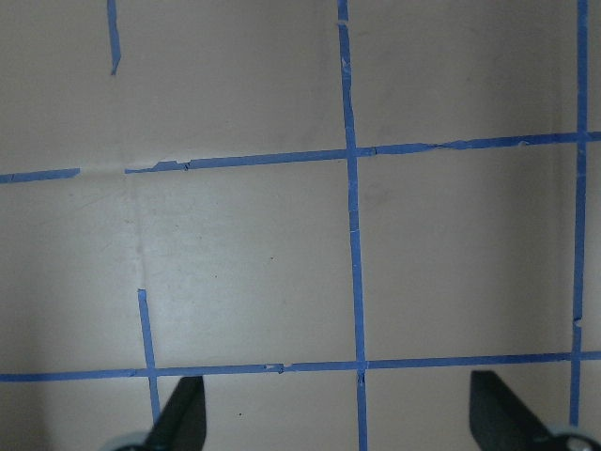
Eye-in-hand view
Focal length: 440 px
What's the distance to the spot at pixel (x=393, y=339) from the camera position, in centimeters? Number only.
49.6
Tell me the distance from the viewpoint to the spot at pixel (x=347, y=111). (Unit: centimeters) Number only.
46.3
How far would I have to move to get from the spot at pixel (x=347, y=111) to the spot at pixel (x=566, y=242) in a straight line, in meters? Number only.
0.275
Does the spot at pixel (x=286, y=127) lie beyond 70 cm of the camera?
no
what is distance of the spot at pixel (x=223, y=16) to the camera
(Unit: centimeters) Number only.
45.6
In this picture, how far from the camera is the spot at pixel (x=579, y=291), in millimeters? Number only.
476
